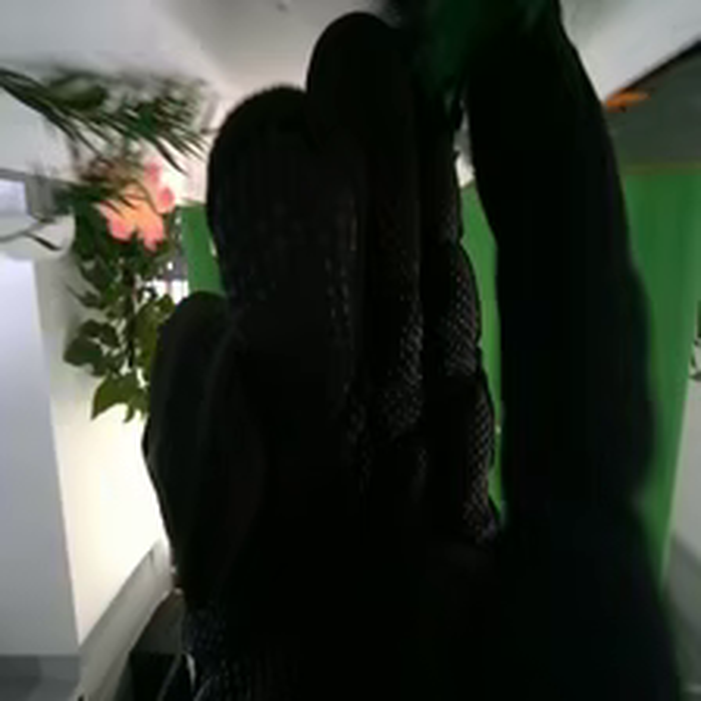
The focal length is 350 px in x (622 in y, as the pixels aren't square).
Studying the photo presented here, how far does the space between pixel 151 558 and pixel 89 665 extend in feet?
2.608

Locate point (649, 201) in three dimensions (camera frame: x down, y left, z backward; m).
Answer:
(-0.295, -1.058, -1.254)

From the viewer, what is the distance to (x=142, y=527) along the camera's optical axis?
325.7 cm

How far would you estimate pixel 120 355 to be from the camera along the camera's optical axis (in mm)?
2664

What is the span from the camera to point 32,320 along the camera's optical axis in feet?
7.579

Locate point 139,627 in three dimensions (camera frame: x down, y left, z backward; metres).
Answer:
(1.421, 1.939, -3.167)

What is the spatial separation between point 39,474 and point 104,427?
45.5cm

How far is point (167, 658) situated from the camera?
3.097m

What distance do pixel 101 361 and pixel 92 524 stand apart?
717mm

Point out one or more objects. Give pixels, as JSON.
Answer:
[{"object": "pink flower", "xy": [139, 208]}]

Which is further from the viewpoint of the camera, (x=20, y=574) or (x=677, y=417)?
(x=20, y=574)

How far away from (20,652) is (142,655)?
0.814 metres

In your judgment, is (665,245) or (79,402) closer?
(665,245)

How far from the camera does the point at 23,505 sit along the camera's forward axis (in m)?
2.419

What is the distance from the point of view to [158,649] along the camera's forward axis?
310.4 cm

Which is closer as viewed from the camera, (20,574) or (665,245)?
(665,245)

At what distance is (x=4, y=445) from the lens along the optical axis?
237.4 cm

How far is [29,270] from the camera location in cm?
227.8
